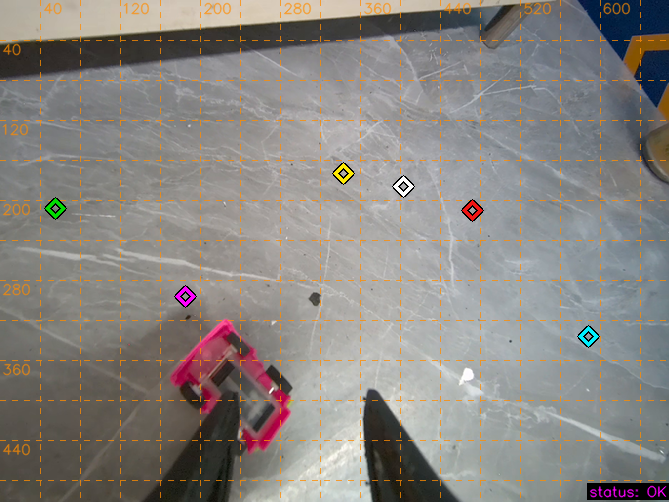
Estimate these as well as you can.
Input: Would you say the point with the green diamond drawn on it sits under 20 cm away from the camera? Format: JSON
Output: {"result": true}
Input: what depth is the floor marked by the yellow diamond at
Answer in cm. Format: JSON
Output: {"result_cm": 19.8}
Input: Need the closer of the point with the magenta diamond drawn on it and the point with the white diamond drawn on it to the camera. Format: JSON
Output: {"result": "point with the magenta diamond drawn on it"}
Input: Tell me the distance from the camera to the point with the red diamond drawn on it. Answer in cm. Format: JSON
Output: {"result_cm": 23.6}
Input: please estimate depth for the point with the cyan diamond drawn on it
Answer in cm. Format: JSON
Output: {"result_cm": 24.4}
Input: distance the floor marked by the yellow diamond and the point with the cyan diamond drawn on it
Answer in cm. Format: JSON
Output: {"result_cm": 22.4}
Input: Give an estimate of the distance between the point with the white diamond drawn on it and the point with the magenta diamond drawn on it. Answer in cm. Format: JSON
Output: {"result_cm": 16.3}
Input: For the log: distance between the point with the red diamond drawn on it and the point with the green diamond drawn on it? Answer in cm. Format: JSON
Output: {"result_cm": 27.0}
